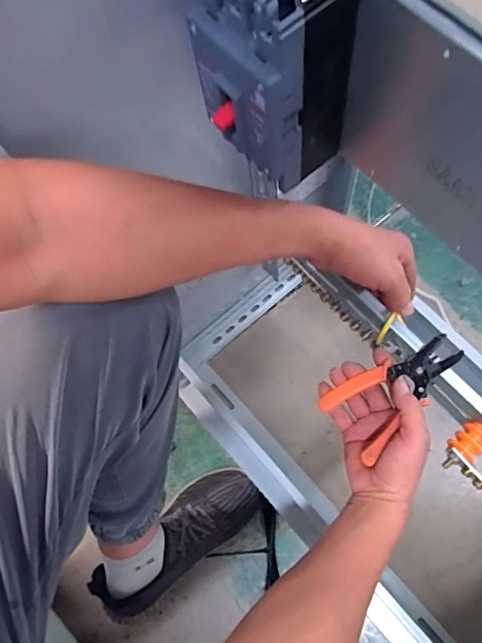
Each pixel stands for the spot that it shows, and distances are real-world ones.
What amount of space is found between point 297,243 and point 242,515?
46.4cm

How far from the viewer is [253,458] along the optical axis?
0.59 metres

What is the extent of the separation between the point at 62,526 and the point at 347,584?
0.25 metres

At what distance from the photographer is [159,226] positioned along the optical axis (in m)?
0.32

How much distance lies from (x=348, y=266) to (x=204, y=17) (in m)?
0.22

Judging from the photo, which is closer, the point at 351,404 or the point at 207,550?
the point at 351,404

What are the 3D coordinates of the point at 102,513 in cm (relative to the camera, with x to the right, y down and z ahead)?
(-15.3, 21.3, 50.4)

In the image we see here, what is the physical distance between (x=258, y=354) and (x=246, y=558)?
1.109 ft

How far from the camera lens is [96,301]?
0.34 meters

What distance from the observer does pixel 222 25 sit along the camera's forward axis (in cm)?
27.5

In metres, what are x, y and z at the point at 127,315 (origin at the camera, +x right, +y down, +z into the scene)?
(-0.085, -0.004, 0.357)

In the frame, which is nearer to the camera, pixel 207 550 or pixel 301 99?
pixel 301 99

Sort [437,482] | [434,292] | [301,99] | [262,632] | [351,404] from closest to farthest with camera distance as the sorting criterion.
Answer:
[301,99], [262,632], [351,404], [437,482], [434,292]

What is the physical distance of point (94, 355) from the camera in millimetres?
355

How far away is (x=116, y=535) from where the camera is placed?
51.4 cm

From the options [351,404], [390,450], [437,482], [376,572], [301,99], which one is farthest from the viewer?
[437,482]

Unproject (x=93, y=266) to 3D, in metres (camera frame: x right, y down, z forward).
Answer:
(-0.095, -0.035, 0.312)

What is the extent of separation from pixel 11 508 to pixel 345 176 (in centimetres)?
58.8

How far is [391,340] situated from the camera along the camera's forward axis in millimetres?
528

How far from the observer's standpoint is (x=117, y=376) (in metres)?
0.37

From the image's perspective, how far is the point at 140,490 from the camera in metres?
0.48

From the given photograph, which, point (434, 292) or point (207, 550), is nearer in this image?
point (207, 550)

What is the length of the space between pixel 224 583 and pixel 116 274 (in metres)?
0.58
